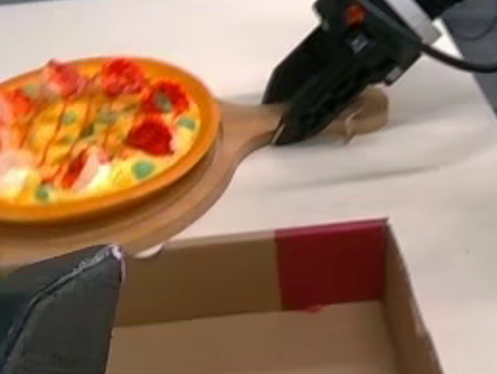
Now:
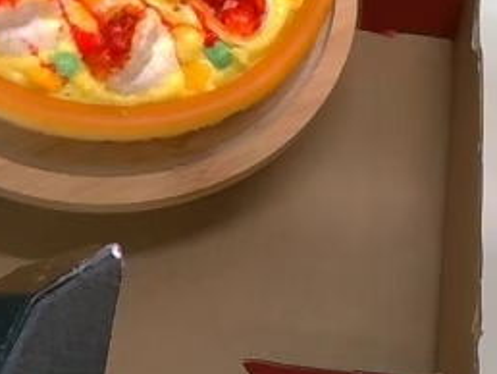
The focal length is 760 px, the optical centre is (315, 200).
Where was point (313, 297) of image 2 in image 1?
out of view
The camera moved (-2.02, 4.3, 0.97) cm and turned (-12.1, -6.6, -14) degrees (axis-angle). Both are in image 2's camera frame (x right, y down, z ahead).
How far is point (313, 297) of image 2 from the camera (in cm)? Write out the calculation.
Match in image 1: out of view, so can't triangulate
Estimated depth ≈ 24.9 cm
